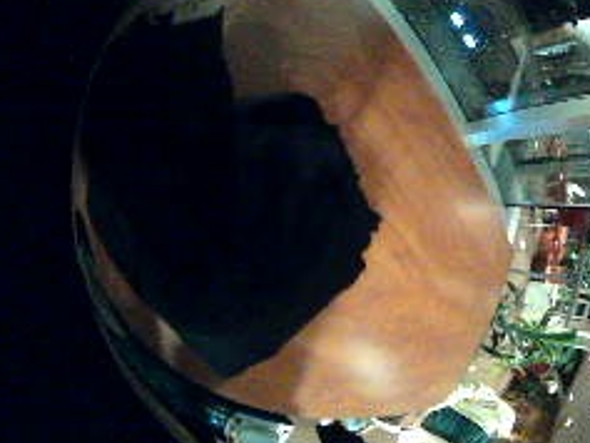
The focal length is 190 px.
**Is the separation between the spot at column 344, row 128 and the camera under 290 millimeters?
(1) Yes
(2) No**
1

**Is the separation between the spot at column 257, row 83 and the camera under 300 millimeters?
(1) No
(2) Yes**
2

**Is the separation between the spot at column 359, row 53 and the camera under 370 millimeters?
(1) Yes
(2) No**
1

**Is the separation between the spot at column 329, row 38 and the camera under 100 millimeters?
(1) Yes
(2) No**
2

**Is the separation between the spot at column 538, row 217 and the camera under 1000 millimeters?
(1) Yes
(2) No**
2

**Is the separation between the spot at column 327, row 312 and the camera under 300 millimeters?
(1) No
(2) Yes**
2

